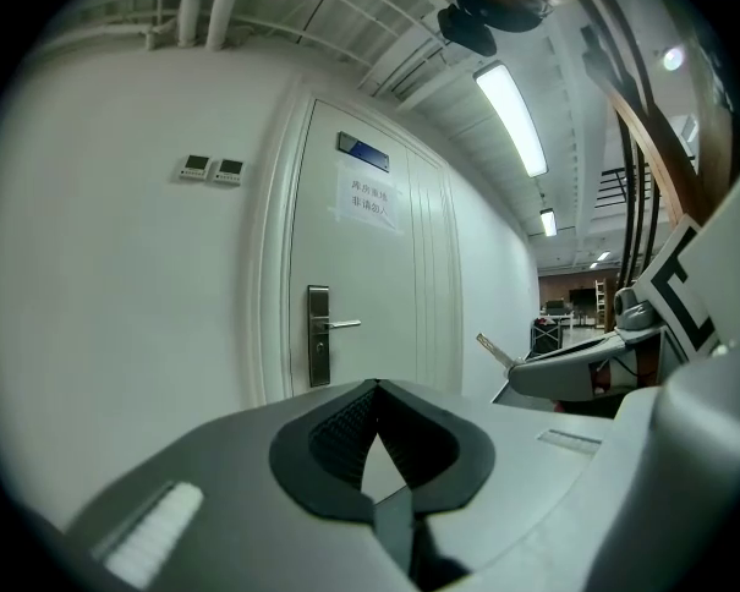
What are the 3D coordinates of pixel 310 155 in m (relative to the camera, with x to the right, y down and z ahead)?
(-0.227, -0.519, 0.573)

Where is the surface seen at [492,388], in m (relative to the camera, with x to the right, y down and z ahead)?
(1.164, 0.896, 1.467)

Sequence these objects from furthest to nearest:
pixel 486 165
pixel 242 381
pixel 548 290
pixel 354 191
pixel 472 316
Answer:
pixel 548 290
pixel 486 165
pixel 472 316
pixel 354 191
pixel 242 381

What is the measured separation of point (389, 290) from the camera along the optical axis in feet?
2.50

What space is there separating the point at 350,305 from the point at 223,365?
437 mm

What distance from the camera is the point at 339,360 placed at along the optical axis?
2.038ft

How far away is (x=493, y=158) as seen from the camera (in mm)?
1411

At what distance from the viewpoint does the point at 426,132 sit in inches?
41.72

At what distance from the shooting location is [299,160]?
1.793ft

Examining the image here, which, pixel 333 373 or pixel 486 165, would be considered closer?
pixel 333 373

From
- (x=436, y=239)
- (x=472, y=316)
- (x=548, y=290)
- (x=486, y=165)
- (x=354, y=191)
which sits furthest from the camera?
(x=548, y=290)

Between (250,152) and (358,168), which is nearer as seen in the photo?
(250,152)

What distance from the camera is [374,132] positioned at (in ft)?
2.49

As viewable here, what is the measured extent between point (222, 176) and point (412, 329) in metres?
0.92

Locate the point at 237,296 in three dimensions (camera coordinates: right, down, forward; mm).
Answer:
(-360, 3, 447)

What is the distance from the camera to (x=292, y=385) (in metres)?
0.53

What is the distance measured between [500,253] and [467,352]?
126.8 centimetres

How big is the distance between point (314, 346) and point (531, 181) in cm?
287.2

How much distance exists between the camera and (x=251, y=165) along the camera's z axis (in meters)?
0.45

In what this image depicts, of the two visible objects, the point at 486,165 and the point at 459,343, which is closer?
the point at 459,343

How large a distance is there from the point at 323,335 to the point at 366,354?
19.2 centimetres

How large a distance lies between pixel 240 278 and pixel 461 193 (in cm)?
154.3

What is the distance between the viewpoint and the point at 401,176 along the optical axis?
0.85 meters
